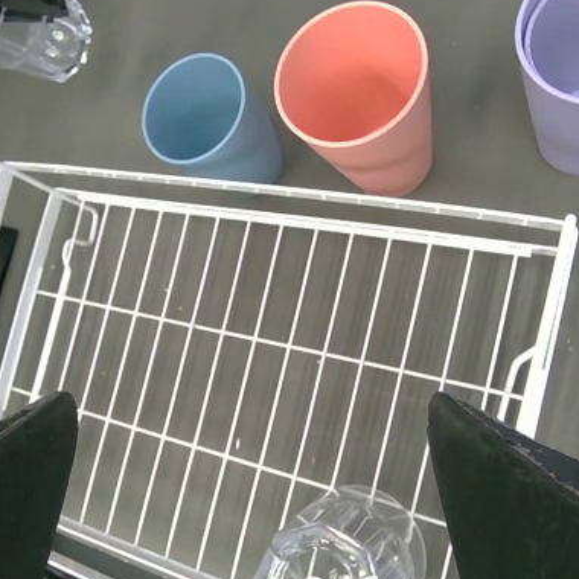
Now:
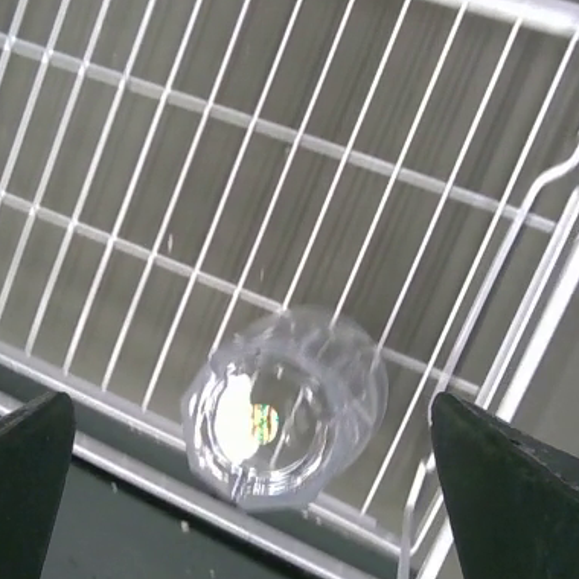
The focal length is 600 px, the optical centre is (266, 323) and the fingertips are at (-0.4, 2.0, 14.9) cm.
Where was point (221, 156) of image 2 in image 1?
[269, 371]
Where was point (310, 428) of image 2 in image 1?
out of view
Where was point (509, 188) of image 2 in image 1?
[490, 375]
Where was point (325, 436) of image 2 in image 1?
out of view
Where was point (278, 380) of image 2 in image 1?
[326, 553]
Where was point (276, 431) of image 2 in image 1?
out of view
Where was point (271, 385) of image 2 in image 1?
[321, 558]
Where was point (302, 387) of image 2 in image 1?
[345, 558]
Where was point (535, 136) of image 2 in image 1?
[502, 331]
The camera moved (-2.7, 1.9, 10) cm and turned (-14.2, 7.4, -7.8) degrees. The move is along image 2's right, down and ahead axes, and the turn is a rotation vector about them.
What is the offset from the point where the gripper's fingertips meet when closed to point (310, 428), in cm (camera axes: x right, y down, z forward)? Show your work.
Match in image 1: out of view, so can't triangulate
Depth ≈ 22.0 cm
Right of the camera = (x - centre x) * depth / focal length = (310 - 266) * 22.0 / 600 = 1.6 cm
Down from the camera = (y - centre y) * depth / focal length = (428 - 323) * 22.0 / 600 = 3.9 cm
Offset = (right, down, depth) - fingertips = (1.6, 3.9, 22.0) - (-0.4, 2.0, 14.9) = (2.0, 1.9, 7.1) cm
Would the fingertips close on that exact spot? no
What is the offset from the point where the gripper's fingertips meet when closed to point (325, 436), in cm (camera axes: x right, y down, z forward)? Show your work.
Match in image 1: out of view, so can't triangulate
Depth ≈ 21.9 cm
Right of the camera = (x - centre x) * depth / focal length = (325 - 266) * 21.9 / 600 = 2.2 cm
Down from the camera = (y - centre y) * depth / focal length = (436 - 323) * 21.9 / 600 = 4.1 cm
Offset = (right, down, depth) - fingertips = (2.2, 4.1, 21.9) - (-0.4, 2.0, 14.9) = (2.6, 2.1, 7.0) cm
Would the fingertips close on that exact spot? no
